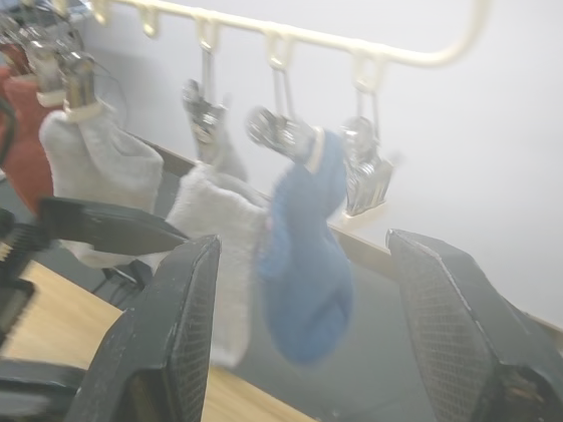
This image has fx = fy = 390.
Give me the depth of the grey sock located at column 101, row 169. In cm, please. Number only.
26.4
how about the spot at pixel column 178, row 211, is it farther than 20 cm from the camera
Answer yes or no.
Yes
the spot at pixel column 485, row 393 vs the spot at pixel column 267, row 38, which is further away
spot at pixel column 267, row 38
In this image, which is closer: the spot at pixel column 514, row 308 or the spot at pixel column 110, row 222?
spot at pixel column 514, row 308
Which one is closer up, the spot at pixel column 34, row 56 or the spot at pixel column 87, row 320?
spot at pixel column 34, row 56
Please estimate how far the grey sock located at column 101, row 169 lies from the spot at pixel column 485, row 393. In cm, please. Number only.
26.0
